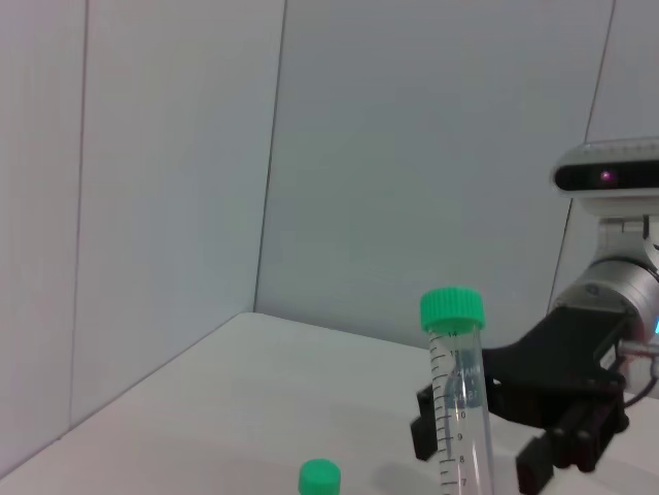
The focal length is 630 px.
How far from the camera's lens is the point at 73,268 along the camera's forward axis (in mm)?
485

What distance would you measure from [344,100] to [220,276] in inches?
10.57

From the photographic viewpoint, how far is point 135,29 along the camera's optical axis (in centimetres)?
50.3

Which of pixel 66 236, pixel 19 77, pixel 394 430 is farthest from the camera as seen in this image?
pixel 394 430

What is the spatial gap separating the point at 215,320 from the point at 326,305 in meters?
0.161

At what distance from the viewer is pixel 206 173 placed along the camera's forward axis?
0.665 m

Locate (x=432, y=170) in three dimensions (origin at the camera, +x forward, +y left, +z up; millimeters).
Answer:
(780, -137, 99)

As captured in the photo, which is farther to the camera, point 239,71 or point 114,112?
point 239,71

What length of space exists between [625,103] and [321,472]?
593 millimetres

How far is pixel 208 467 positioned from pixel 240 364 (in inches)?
7.81

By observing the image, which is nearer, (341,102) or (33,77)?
(33,77)

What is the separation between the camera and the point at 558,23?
2.338ft

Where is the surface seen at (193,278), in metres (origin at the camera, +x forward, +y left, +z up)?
(0.684, 0.141, -0.031)

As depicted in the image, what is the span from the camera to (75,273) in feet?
1.605

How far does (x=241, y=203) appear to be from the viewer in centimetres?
76.8

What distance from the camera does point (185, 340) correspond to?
699 mm

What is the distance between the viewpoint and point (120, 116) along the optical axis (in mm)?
506

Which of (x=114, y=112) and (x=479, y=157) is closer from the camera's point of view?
(x=114, y=112)

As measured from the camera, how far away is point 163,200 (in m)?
0.593

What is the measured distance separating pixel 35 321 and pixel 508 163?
1.793 ft

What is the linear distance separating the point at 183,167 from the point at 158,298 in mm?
131

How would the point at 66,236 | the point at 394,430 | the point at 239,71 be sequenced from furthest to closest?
the point at 239,71
the point at 394,430
the point at 66,236

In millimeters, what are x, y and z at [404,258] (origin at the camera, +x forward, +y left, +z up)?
(812, -106, -10)
